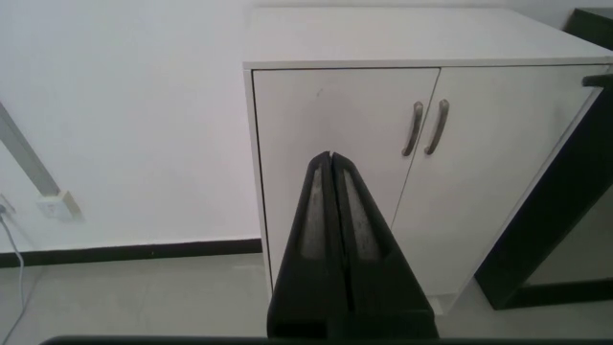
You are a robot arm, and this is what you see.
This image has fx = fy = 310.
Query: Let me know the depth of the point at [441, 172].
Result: 52.0 cm
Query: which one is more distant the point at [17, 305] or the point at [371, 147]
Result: the point at [17, 305]
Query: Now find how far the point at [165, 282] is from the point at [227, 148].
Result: 50.1 cm
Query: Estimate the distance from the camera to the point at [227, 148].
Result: 77.4 cm
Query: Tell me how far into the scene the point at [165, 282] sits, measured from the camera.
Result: 96.8 cm
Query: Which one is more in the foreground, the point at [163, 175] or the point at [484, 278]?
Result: the point at [163, 175]
